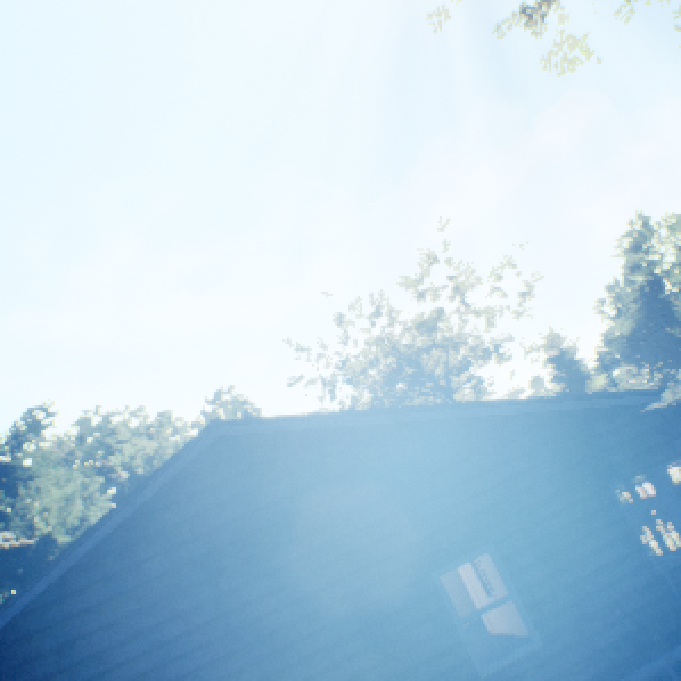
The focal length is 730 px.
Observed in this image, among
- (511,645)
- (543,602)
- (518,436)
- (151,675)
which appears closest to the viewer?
(151,675)

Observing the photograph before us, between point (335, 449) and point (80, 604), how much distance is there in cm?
411

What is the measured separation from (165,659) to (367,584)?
2.93m

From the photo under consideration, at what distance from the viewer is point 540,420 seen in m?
11.3

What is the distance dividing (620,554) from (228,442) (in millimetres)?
6092

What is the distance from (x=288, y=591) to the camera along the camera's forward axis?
10.1 m

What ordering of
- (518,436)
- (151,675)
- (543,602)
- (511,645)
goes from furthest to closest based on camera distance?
(511,645)
(518,436)
(543,602)
(151,675)

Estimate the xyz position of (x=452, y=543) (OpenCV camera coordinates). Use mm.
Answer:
(1657, 3031, 10486)

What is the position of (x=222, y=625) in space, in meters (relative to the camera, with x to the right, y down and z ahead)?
(-1.62, 3.97, 9.87)

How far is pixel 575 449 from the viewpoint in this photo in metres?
11.1

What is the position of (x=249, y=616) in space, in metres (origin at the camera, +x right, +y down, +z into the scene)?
(-1.25, 3.87, 9.94)

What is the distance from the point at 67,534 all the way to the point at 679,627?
4085cm

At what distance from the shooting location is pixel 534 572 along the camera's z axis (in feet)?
34.2

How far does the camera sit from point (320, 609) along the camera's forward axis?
32.9 feet

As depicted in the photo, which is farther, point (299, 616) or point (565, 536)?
point (565, 536)

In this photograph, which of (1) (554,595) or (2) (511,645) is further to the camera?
(2) (511,645)

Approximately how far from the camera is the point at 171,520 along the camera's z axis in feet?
33.9

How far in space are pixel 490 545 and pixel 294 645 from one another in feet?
10.4

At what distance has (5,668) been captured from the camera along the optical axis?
31.2ft

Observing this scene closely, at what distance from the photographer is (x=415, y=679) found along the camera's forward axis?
978 cm

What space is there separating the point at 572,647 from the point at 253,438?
18.1 feet

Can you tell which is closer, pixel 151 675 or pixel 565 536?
pixel 151 675

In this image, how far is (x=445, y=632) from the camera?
10.0m
